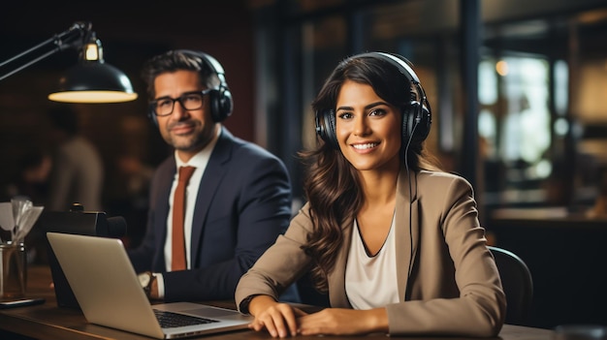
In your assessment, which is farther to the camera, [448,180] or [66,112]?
[66,112]

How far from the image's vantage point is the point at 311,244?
2.28m

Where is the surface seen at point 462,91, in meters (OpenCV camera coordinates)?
(1.02, -0.51, 5.36)

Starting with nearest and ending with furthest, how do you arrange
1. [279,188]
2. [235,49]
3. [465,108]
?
[279,188] → [465,108] → [235,49]

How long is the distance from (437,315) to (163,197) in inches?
60.6

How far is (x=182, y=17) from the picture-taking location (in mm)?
7672

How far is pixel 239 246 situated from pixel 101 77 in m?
0.73

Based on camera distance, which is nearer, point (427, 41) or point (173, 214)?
point (173, 214)

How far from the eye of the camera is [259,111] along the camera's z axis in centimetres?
793

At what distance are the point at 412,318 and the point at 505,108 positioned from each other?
8214mm

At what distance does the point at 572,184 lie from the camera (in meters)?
9.04

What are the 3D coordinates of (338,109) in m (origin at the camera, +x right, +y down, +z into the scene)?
(0.10, -0.16, 2.25)

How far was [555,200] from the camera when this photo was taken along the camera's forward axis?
8.68 meters

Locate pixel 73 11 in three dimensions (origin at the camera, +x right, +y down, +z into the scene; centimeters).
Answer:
(-194, -134, 700)

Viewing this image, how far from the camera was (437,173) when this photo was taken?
87.5 inches

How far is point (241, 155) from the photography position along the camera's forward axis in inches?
117

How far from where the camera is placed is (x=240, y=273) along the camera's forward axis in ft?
8.59

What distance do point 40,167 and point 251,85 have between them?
2235 mm

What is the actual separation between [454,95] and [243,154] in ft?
22.6

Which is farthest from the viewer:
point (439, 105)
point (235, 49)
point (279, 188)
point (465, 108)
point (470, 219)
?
point (439, 105)

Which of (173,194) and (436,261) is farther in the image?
(173,194)

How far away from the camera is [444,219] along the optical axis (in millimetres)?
2129

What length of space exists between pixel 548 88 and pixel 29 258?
288 inches
